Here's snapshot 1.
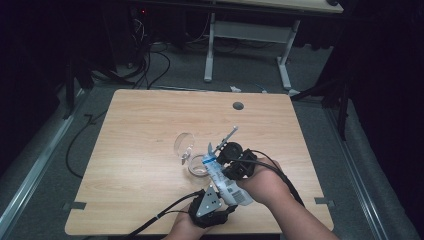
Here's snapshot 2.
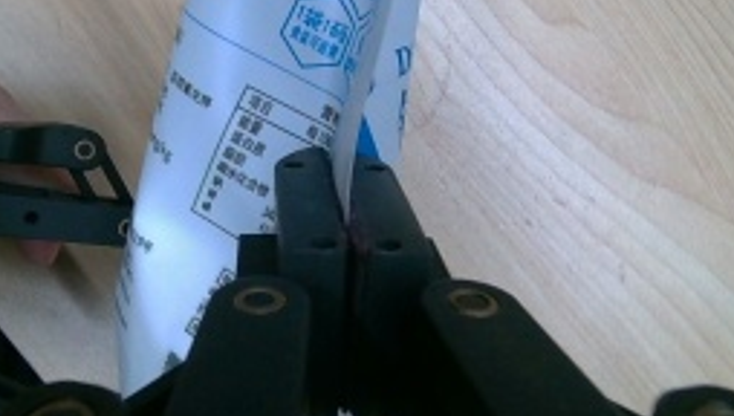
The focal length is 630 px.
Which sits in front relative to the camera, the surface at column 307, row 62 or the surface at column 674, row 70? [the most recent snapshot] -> surface at column 307, row 62
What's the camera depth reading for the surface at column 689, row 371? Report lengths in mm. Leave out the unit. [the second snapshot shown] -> 294
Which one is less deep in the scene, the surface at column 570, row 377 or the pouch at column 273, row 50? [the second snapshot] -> surface at column 570, row 377
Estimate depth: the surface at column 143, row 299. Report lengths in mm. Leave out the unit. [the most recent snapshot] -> 130
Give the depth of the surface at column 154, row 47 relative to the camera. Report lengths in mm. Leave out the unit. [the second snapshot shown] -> 243
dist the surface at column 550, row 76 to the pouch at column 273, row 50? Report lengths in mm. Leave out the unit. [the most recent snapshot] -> 183
